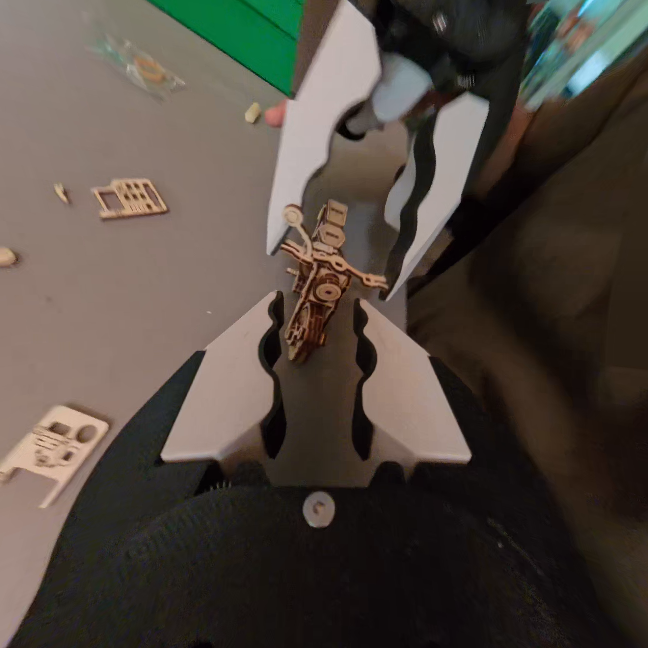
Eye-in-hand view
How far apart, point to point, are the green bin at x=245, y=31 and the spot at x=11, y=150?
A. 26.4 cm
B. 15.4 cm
A
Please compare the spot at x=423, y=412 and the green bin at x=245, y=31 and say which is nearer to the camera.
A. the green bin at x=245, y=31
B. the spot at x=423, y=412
B
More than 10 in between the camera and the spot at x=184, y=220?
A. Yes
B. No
B
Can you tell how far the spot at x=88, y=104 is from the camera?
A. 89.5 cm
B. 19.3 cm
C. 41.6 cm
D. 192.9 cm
B
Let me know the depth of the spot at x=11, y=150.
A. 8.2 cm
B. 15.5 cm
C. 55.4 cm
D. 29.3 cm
B
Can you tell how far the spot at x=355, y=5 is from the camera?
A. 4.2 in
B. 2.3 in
A
